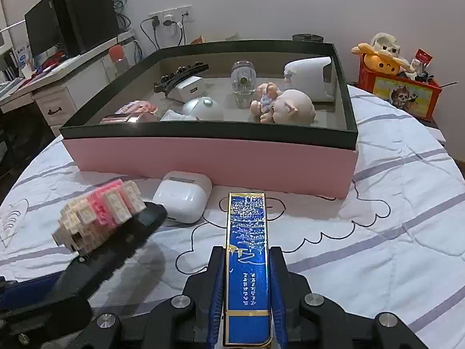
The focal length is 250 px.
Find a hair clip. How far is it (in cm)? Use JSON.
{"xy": [181, 74], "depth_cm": 29.8}
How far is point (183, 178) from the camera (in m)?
0.190
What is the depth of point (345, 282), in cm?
13.8
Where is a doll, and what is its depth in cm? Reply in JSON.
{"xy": [290, 107], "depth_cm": 19.3}
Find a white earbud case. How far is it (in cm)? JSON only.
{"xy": [183, 195], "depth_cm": 17.7}
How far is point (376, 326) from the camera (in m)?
0.063
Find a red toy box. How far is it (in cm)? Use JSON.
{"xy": [398, 86], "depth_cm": 74.2}
